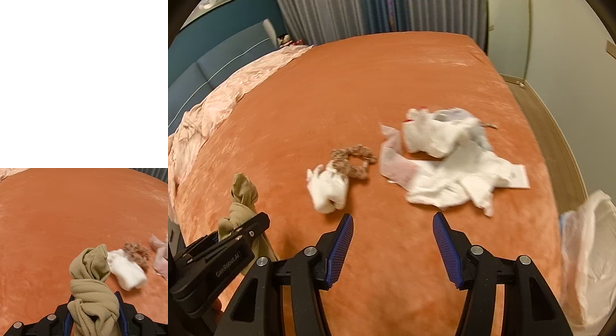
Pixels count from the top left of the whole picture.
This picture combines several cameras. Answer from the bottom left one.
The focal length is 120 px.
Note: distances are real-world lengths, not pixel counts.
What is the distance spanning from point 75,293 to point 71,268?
23 mm

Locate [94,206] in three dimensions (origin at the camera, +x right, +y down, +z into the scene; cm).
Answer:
(3.3, -16.0, 38.8)

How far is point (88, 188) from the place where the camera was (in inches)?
19.33

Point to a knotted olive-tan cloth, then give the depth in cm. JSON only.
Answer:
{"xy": [92, 292], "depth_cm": 8.5}

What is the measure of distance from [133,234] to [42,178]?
0.672 meters

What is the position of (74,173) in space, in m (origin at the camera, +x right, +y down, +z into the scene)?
(-0.078, -0.543, 0.680)

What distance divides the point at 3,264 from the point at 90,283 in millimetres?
237

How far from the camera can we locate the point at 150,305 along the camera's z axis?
7.27 inches

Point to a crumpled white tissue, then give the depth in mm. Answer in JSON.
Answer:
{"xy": [128, 272], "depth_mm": 190}

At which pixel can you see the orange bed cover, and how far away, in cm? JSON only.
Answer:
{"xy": [56, 220], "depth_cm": 32.7}

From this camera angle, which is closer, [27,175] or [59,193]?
[59,193]

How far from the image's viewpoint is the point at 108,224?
0.326 m

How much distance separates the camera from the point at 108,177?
66.1 cm

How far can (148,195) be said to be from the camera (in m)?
0.532

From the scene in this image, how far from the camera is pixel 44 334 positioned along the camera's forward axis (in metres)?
0.055

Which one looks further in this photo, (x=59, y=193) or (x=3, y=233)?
(x=59, y=193)

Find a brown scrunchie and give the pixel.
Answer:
(136, 253)

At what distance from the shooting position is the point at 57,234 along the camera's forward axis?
11.40 inches

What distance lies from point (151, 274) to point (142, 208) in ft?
1.004

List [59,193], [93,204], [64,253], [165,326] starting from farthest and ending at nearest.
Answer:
1. [59,193]
2. [93,204]
3. [64,253]
4. [165,326]

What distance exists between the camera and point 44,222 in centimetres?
32.1
